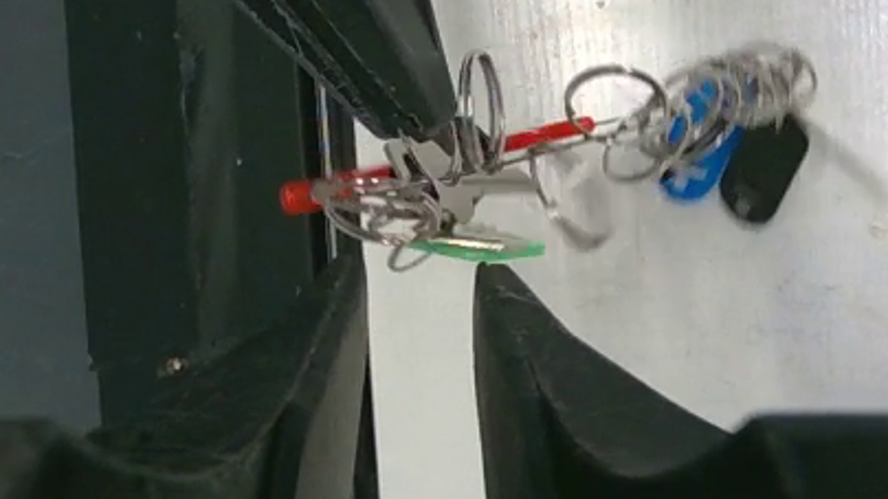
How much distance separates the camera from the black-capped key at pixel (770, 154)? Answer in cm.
29.2 centimetres

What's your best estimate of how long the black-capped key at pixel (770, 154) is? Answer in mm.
37 millimetres

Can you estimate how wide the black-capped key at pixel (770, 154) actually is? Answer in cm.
2.0 centimetres

